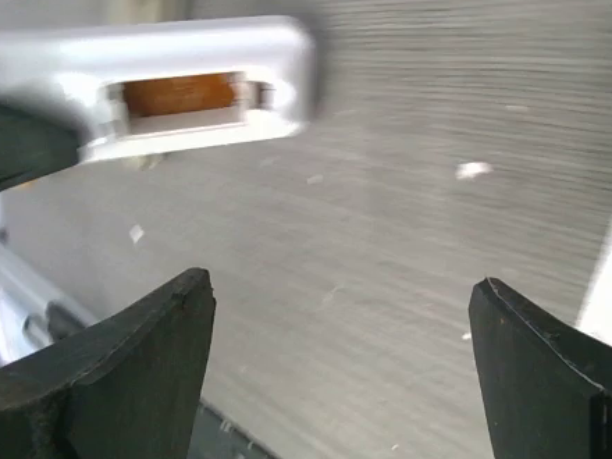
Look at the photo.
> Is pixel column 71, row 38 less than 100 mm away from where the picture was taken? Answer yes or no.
no
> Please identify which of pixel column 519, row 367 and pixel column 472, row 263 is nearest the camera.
pixel column 519, row 367
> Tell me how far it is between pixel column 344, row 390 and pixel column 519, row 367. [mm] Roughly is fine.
190
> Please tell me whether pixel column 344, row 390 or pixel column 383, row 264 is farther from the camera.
pixel column 344, row 390
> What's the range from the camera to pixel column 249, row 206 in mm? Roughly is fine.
310
